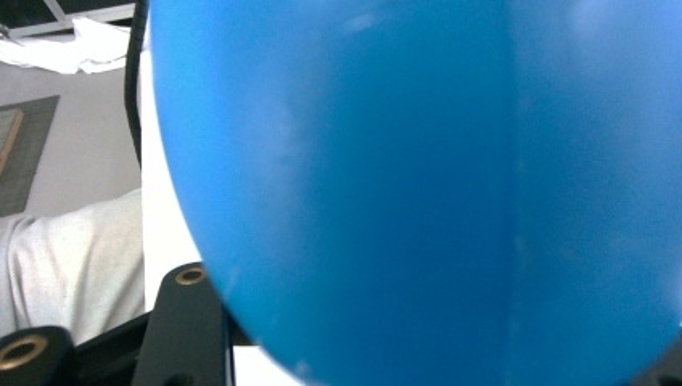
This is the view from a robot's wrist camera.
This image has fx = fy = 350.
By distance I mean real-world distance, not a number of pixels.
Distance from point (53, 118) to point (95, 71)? 306 millimetres.
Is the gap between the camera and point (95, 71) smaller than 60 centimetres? No.
